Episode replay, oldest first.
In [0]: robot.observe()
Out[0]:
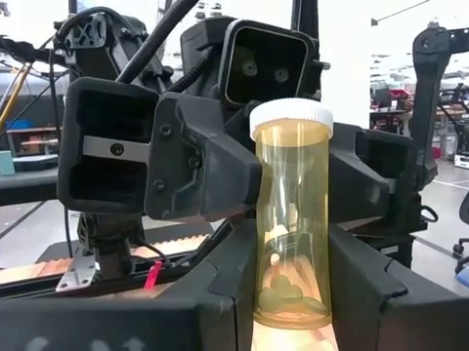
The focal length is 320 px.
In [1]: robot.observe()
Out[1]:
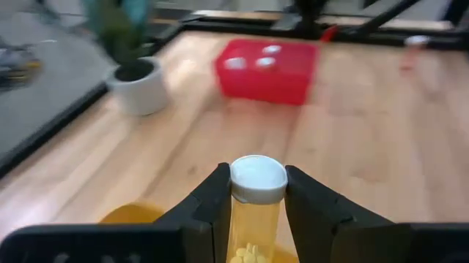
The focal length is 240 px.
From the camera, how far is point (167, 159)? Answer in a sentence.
The distance from the camera to point (167, 159) comes out to 36.2 cm.
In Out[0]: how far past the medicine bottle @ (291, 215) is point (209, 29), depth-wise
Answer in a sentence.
Point (209, 29) is farther from the camera than the medicine bottle @ (291, 215) by 13.8 cm.
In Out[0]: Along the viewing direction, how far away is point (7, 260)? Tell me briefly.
The range from the camera to point (7, 260) is 259.4 cm.
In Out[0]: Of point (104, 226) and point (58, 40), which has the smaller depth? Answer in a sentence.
Between point (58, 40) and point (104, 226), the nearer to the camera turns out to be point (58, 40).
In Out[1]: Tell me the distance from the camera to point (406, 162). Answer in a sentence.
The estimated depth of point (406, 162) from the camera is 33.1 cm.
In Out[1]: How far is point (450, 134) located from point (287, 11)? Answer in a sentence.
Point (287, 11) lies at a distance from point (450, 134) of about 51.8 cm.
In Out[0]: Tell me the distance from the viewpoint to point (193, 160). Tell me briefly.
Along the camera's viewing axis, point (193, 160) is 13.6 cm out.
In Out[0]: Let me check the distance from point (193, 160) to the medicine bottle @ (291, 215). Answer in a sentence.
The distance from point (193, 160) to the medicine bottle @ (291, 215) is 6.3 cm.
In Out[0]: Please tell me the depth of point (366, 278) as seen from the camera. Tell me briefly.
Looking through the camera, point (366, 278) is about 6.4 cm away.
